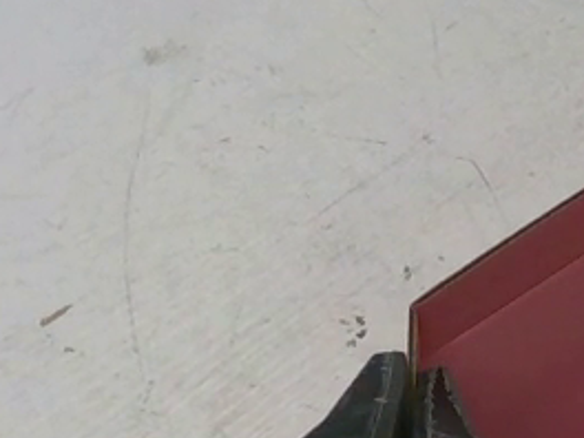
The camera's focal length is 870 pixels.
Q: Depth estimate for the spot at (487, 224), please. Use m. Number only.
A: 0.287
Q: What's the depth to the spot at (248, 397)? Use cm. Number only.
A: 27.6
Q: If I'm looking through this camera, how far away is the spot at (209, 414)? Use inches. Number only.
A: 10.9
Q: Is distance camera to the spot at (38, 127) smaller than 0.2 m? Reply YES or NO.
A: NO
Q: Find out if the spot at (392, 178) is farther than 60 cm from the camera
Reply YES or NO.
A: NO
